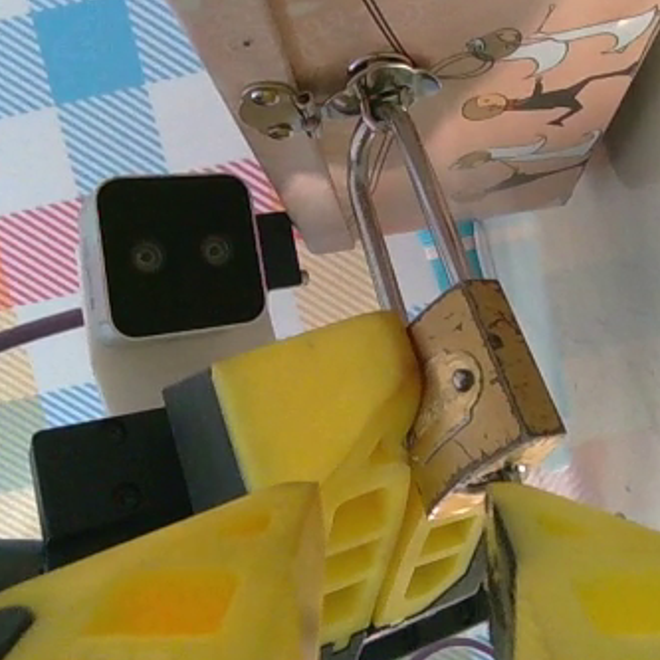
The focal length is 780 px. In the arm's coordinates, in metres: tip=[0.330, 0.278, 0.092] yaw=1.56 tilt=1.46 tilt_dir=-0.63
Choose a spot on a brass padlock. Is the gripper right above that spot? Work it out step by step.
Brass padlock: pixel (482, 395)
Where the gripper would land: right of the image
Offset right in the image ≈ -0.012 m
Offset up in the image ≈ -0.014 m
Image right, in the arm's axes = (cos(yaw), sin(yaw)) = (cos(1.56), sin(1.56)) = (0.011, 1.000)
Image up, in the arm's axes = (-sin(yaw), cos(yaw)) = (-1.000, 0.011)
Move = offset right * image right + offset up * image up = -0.012 * (0.011, 1.000) + (-0.014) * (-1.000, 0.011) = (0.014, -0.012) m
Goal = tip + move = (0.330, 0.278) + (0.014, -0.012) = (0.344, 0.266) m
Length of the move = sqrt(0.014^2 + (-0.012)^2) = 0.018 m
Lined up (within 0.02 m)? 0.018 < 0.02, so yes
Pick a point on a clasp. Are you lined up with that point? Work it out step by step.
Clasp: pixel (379, 88)
Where the gripper would land: right of the image
Offset right in the image ≈ -0.069 m
Offset up in the image ≈ -0.041 m
Image right, in the arm's axes = (cos(yaw), sin(yaw)) = (cos(1.56), sin(1.56)) = (0.011, 1.000)
Image up, in the arm's axes = (-sin(yaw), cos(yaw)) = (-1.000, 0.011)
Move = offset right * image right + offset up * image up = -0.069 * (0.011, 1.000) + (-0.041) * (-1.000, 0.011) = (0.040, -0.069) m
Goal = tip + move = (0.330, 0.278) + (0.040, -0.069) = (0.370, 0.209) m
Length of the move = sqrt(0.040^2 + (-0.069)^2) = 0.080 m
Lined up (within 0.02 m)? 0.080 >= 0.02, so no
